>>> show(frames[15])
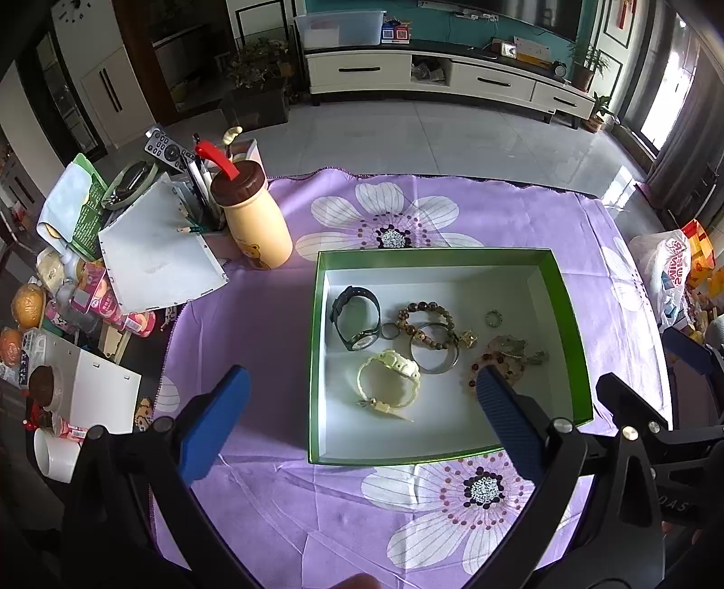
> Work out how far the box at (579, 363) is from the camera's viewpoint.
approximately 0.219 m
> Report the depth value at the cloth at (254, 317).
approximately 0.330 m
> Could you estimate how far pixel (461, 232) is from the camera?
approximately 0.385 m
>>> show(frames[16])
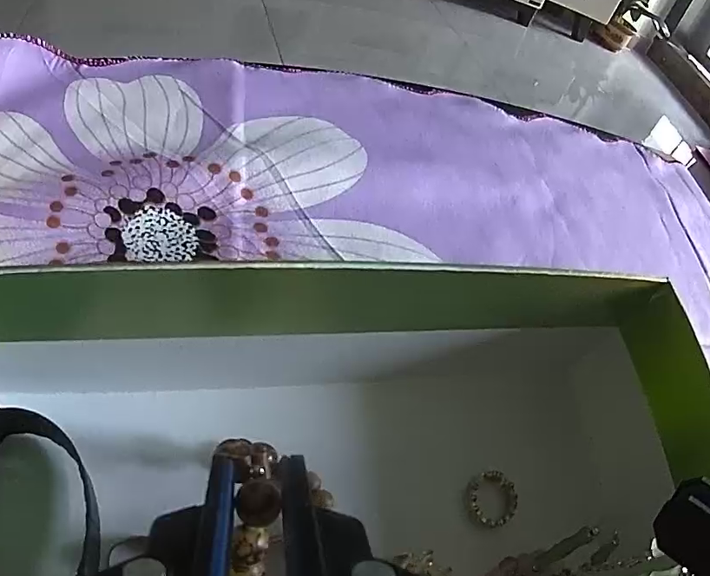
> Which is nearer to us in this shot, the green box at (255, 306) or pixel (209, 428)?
the green box at (255, 306)
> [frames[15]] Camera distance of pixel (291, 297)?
approximately 0.342 m
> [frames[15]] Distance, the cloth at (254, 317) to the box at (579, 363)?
approximately 0.384 m
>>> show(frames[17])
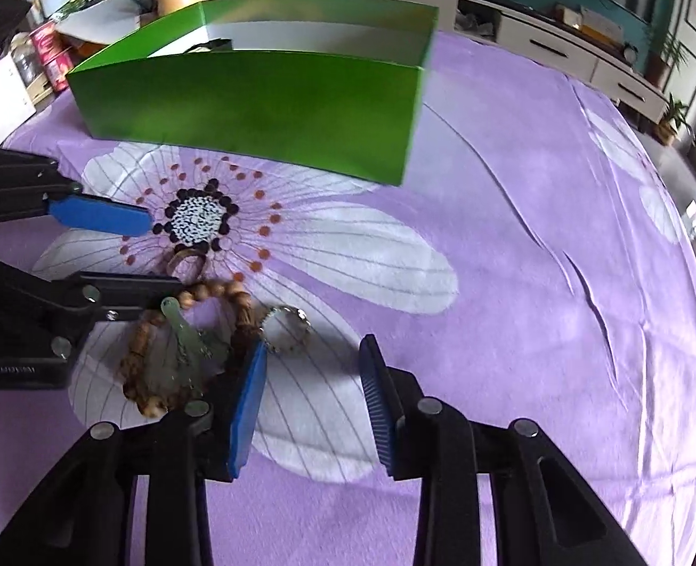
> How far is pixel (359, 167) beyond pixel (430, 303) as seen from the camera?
approximately 0.032 m
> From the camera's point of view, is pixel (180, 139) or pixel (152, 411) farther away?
pixel (180, 139)
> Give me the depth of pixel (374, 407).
approximately 0.096 m
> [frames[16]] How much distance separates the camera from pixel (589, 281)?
approximately 0.173 m
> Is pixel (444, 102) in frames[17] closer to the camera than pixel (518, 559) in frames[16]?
no
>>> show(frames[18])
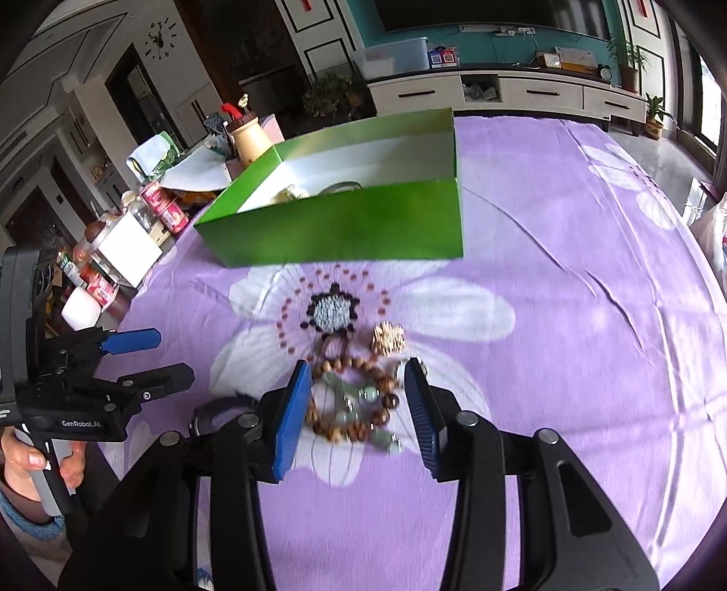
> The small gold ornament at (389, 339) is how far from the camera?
approximately 0.183 m
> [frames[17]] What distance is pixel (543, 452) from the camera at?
approximately 0.062 m
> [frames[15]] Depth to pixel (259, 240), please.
approximately 0.314 m
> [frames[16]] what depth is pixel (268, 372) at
approximately 0.177 m
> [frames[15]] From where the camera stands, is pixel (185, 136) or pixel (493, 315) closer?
pixel (493, 315)
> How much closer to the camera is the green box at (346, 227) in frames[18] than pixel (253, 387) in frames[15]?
0.064 m
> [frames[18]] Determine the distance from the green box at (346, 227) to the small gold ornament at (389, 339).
approximately 0.098 m
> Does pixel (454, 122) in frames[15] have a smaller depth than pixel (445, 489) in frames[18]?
no
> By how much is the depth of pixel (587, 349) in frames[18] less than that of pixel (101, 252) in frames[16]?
0.063 m
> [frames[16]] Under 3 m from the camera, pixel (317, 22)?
yes
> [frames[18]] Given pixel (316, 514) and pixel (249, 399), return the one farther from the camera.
pixel (249, 399)
